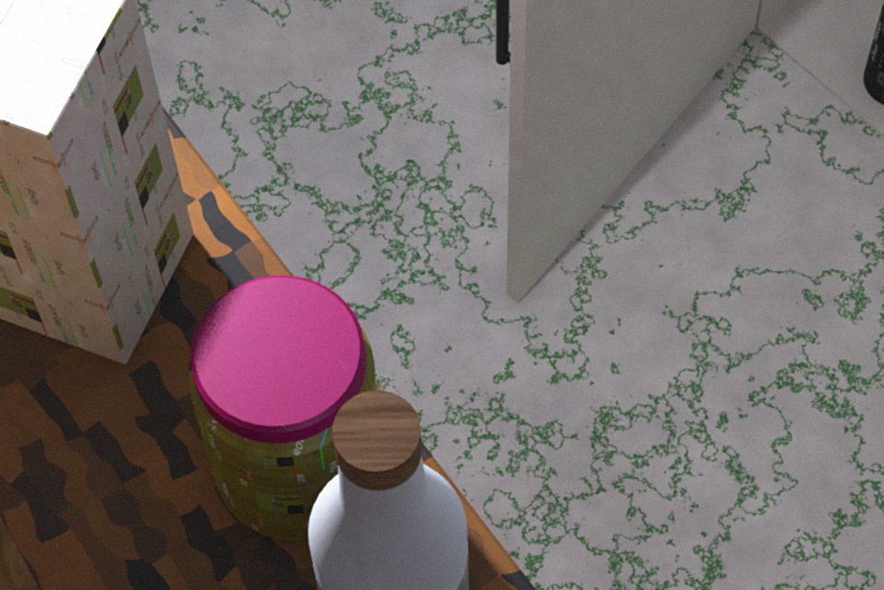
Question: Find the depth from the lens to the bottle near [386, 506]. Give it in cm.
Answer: approximately 76.2 cm

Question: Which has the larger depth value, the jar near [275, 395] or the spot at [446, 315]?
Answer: the spot at [446, 315]

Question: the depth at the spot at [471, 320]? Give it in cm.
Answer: approximately 207.9 cm

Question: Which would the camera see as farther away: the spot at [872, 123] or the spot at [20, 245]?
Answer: the spot at [872, 123]

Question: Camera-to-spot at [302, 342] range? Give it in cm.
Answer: approximately 88.1 cm

